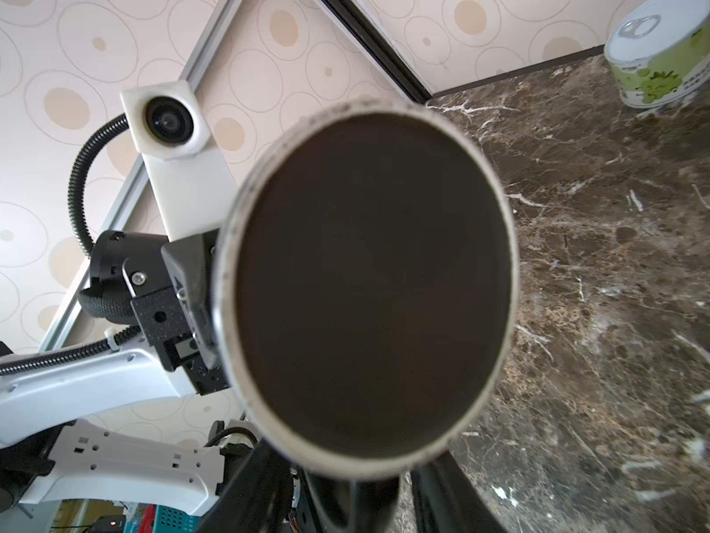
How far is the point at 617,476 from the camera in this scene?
23.4 centimetres

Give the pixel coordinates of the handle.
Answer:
(352,503)

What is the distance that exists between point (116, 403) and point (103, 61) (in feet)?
1.703

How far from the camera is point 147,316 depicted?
0.165 m

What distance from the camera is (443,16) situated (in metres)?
0.522

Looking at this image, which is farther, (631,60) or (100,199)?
(100,199)

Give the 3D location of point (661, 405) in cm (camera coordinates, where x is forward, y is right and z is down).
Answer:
(23.2, 23.3, 9.9)

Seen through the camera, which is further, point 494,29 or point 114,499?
point 494,29

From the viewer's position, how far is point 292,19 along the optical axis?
1.910 ft

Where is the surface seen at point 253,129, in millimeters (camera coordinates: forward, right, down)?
(602, -209, -263)

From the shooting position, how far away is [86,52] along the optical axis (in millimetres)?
465

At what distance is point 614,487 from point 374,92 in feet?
2.386

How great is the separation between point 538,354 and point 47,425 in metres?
0.456

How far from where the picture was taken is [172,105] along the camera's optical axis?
151 mm

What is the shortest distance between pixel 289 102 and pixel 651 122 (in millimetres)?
571

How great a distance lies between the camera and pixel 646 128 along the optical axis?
315 mm

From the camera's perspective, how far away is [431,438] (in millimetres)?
56

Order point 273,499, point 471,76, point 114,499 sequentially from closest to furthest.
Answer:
point 273,499
point 114,499
point 471,76
